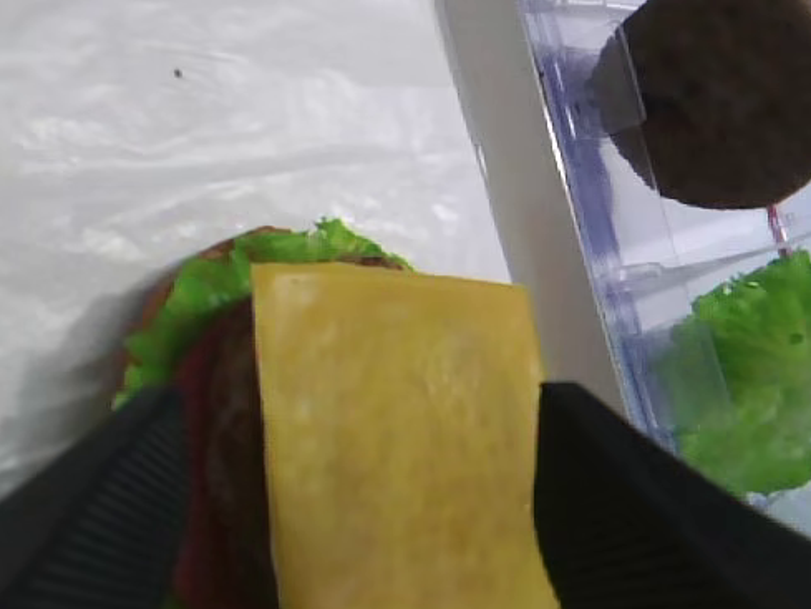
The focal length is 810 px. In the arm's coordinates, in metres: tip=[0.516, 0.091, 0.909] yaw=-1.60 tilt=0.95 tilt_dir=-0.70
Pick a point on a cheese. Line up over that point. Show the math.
Cheese: pixel (400, 379)
Going straight down, the gripper lands at: (216, 458)
Offset right in the picture ~ 0.038 m
Offset up in the picture ~ 0.017 m
Picture right, in the arm's axes = (cos(yaw), sin(yaw)) = (cos(-1.60), sin(-1.60)) = (-0.029, -1.000)
Picture up, in the arm's axes = (-sin(yaw), cos(yaw)) = (1.000, -0.029)
Move = offset right * picture right + offset up * picture up = 0.038 * (-0.029, -1.000) + 0.017 * (1.000, -0.029) = (0.016, -0.038) m
Goal = tip + move = (0.516, 0.091) + (0.016, -0.038) = (0.532, 0.053) m
Length of the move = sqrt(0.016**2 + (-0.038)**2) = 0.041 m
Lined up before moving (within 0.02 m)? 0.041 >= 0.02, so no
